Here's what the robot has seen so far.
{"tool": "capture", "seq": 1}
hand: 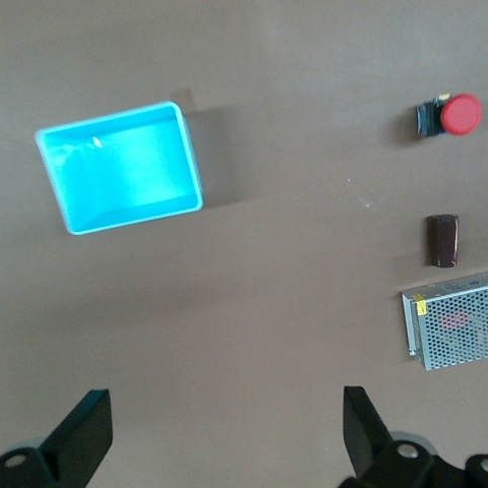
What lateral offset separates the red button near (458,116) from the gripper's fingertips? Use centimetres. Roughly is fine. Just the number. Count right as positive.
+21
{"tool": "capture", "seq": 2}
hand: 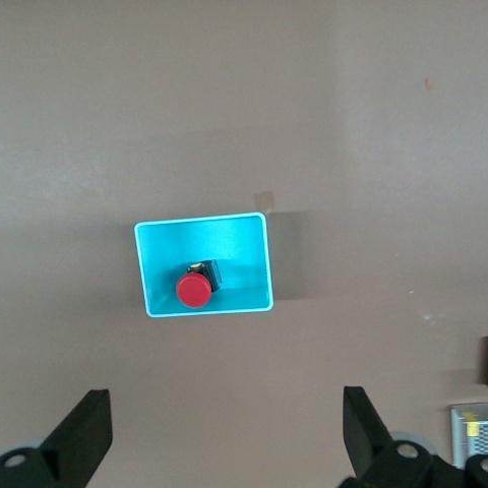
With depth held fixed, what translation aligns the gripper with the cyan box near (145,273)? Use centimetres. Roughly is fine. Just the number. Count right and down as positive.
(-11, -1)
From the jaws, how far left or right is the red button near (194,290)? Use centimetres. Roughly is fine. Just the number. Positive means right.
-6
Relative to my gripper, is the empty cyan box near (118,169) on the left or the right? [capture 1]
left
